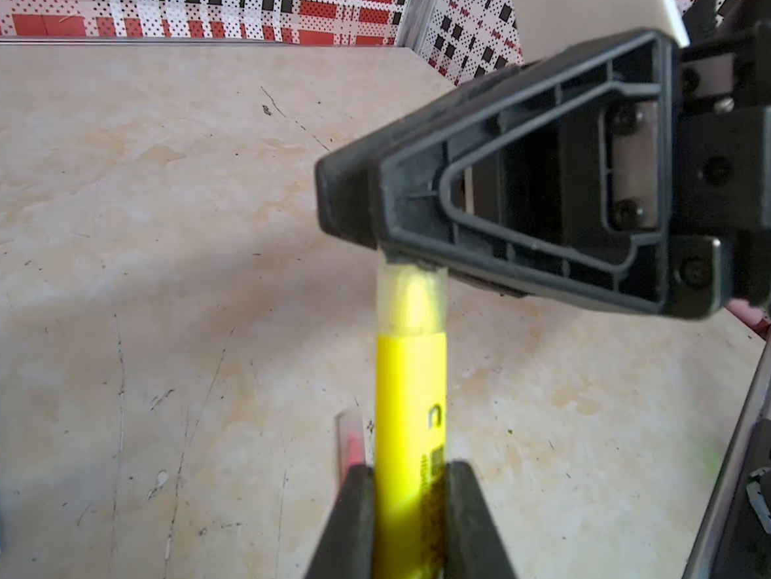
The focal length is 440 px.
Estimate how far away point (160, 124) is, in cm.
44.1
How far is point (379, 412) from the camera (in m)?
0.087
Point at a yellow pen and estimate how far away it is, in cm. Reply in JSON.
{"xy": [410, 395], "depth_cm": 8.5}
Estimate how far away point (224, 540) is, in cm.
23.0
